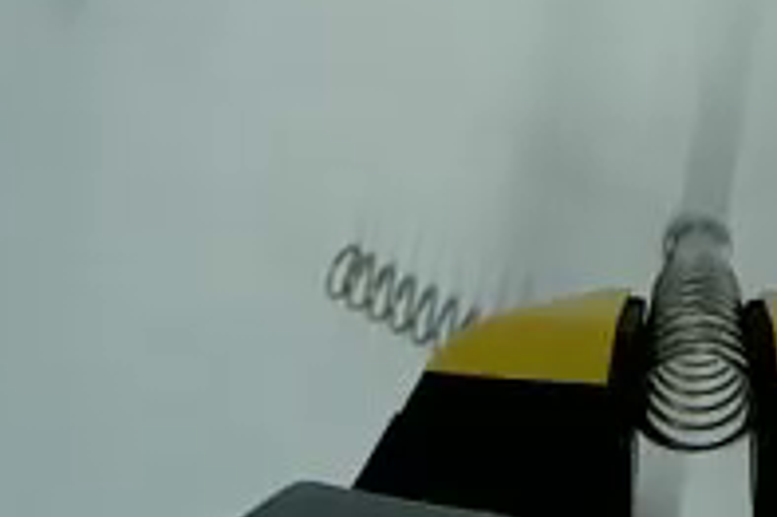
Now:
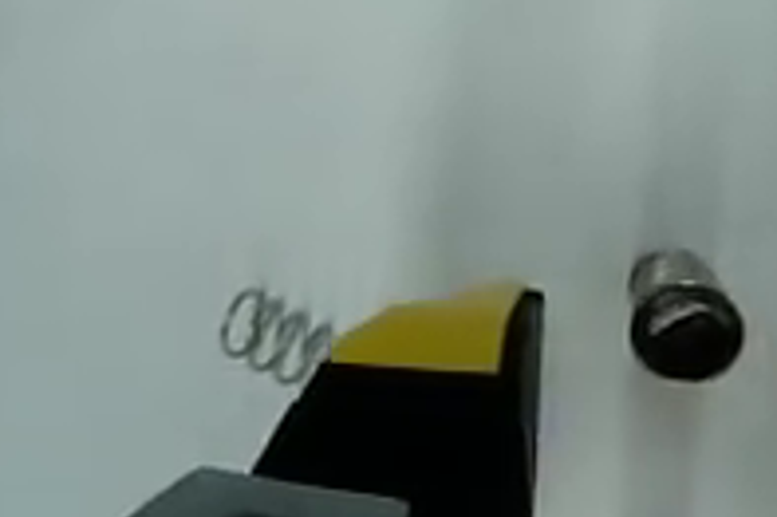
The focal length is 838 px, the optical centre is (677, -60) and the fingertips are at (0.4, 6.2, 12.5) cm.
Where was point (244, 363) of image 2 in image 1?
[341, 303]
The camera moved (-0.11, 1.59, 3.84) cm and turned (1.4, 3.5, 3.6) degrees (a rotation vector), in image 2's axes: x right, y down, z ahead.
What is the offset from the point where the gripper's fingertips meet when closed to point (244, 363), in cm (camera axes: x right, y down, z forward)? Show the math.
Same point in image 1: (341, 303)
Lens distortion: too large to triangulate
Estimated depth: about 14.5 cm
Right of the camera: about -9.3 cm
Down from the camera: about 9.0 cm
Offset = (right, down, depth) - fingertips = (-9.3, 9.0, 14.5) - (0.4, 6.2, 12.5) = (-9.7, 2.8, 2.0) cm
If I closed now, would that point be between the fingertips? no
